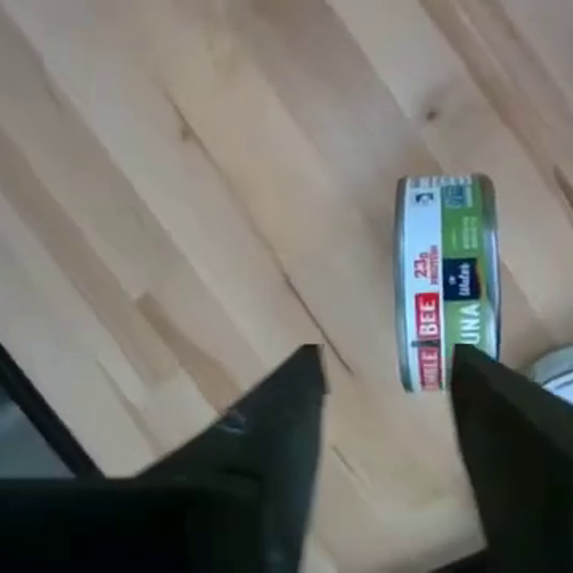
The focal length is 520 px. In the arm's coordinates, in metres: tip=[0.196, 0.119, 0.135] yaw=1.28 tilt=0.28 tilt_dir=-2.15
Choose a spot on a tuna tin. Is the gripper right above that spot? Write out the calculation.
Tuna tin: pixel (448, 279)
Spot straight below the gripper: (432, 285)
Error right in the picture: about 0.005 m
Error up in the picture: about 0.003 m
Picture right, in the arm's axes = (cos(yaw), sin(yaw)) = (cos(1.28), sin(1.28)) = (0.287, 0.958)
Picture up, in the arm's axes = (-sin(yaw), cos(yaw)) = (-0.958, 0.287)
Move = error right * picture right + error up * picture up = 0.005 * (0.287, 0.958) + 0.003 * (-0.958, 0.287) = (-0.001, 0.006) m
New position = tip + move = (0.196, 0.119) + (-0.001, 0.006) = (0.195, 0.125) m
Distance to move = sqrt((-0.001)^2 + 0.006^2) = 0.006 m
Lined up (within 0.02 m)? 0.006 < 0.02, so yes
